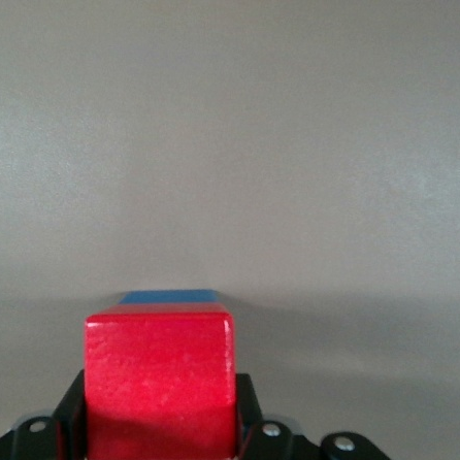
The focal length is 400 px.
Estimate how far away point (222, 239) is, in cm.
23.1
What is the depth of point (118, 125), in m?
0.229
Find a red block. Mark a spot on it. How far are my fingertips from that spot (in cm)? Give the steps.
Where the fingertips would meet: at (168, 394), depth: about 16.4 cm
Red block: at (158, 360), depth: about 13.3 cm
Ahead = object depth - fingertip depth = 13.3 - 16.4 = -3.1 cm
Right of the fingertips: about -0.1 cm
Down from the fingertips: about -2.3 cm
Straight-line distance = sqrt(ahead^2 + right^2 + down^2) = sqrt((-3.1)^2 + (-0.1)^2 + (-2.3)^2) = 3.9 cm
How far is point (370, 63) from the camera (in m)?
0.226
